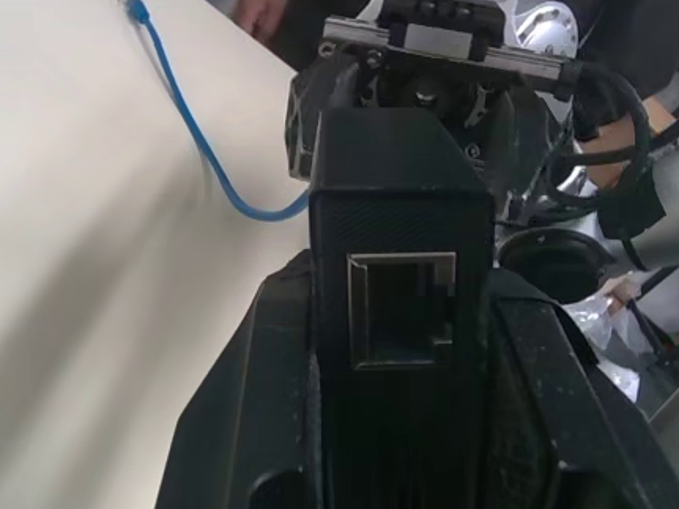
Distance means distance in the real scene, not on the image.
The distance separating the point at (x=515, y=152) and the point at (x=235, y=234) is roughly 9 in.
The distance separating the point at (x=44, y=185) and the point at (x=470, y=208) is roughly 10 in.
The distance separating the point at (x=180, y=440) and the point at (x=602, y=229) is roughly 13 in.
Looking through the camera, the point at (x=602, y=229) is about 13 in away.
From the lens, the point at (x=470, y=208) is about 3 in away.
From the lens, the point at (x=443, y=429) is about 3 in away.
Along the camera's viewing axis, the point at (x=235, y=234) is 14 in out.
